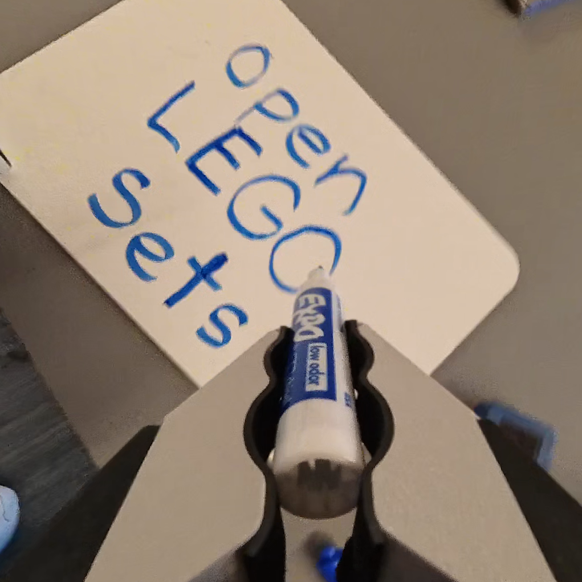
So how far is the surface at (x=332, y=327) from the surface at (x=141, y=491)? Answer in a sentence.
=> A straight line from the surface at (x=332, y=327) to the surface at (x=141, y=491) would be 6.6 cm long.
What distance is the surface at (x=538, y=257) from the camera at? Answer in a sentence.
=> The z-distance from the camera to the surface at (x=538, y=257) is 34.0 cm.
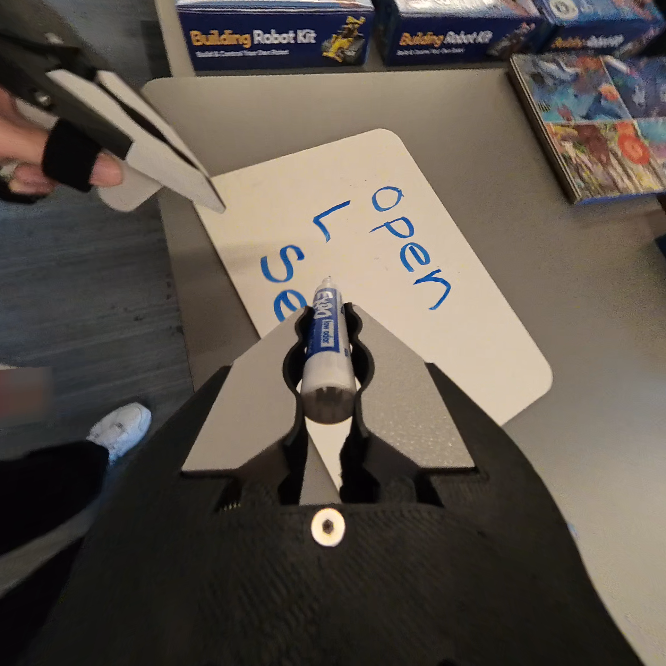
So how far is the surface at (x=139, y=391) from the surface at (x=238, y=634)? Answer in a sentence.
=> A straight line from the surface at (x=139, y=391) to the surface at (x=238, y=634) would be 103.7 cm long.
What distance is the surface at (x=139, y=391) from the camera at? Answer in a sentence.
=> The z-distance from the camera to the surface at (x=139, y=391) is 87.6 cm.
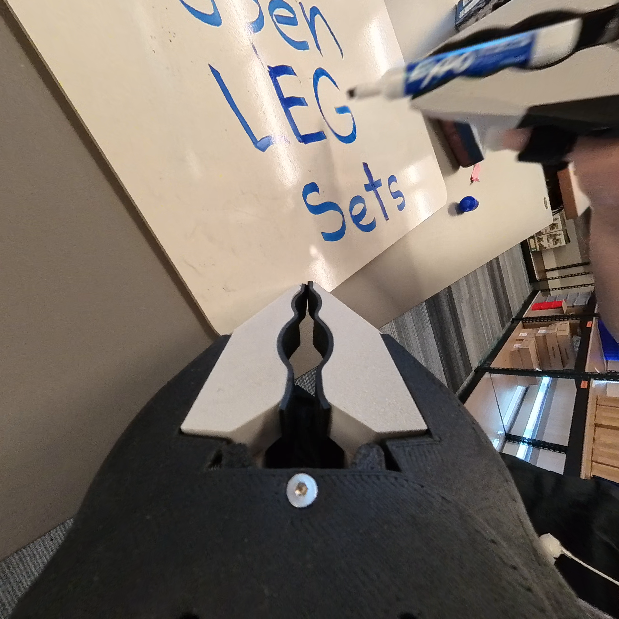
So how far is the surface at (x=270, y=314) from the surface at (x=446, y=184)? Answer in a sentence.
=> A straight line from the surface at (x=270, y=314) to the surface at (x=446, y=184) would be 32.0 cm long.
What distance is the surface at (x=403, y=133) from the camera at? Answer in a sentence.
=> The z-distance from the camera to the surface at (x=403, y=133) is 26.1 cm.
